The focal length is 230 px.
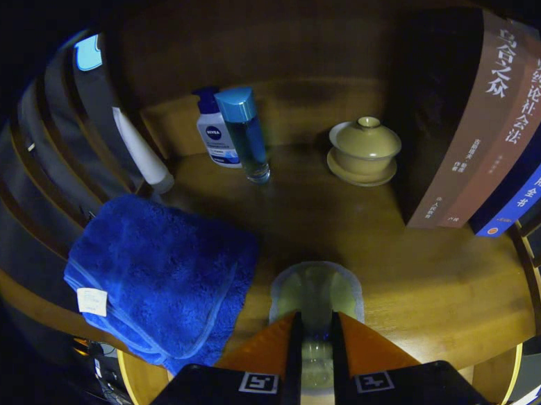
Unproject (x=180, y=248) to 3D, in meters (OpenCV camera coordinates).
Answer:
(-0.074, 0.040, 0.171)

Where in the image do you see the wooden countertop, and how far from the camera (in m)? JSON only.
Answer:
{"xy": [437, 297], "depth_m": 0.152}

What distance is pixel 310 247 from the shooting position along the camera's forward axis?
8.58 inches

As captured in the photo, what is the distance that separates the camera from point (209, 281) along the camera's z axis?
0.16 metres

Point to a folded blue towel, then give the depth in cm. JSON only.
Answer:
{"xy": [160, 276], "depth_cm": 15.7}

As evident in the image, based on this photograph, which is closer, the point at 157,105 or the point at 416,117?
the point at 416,117

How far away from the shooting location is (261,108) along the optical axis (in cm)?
27.9

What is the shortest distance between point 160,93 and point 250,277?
298mm

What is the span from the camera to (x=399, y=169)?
241mm

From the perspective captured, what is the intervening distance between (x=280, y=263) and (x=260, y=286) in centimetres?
3.1

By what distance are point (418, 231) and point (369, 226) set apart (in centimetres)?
5.5

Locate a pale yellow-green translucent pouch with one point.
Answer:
(316,288)

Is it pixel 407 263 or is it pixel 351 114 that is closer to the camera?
pixel 407 263

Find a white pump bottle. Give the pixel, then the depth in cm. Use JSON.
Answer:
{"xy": [213, 134], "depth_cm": 26.6}

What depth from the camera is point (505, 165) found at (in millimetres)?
106

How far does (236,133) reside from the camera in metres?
0.22

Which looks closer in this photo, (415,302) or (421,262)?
(415,302)

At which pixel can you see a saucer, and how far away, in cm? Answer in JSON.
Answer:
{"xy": [362, 179], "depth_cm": 24.5}

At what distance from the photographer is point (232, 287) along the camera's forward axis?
0.18m

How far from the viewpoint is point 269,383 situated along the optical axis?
5.1cm

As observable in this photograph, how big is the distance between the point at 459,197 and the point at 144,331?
0.30 metres

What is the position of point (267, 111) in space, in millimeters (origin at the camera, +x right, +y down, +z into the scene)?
(-9, -138, 283)

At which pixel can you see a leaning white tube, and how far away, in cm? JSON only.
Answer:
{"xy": [141, 148], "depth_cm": 25.0}
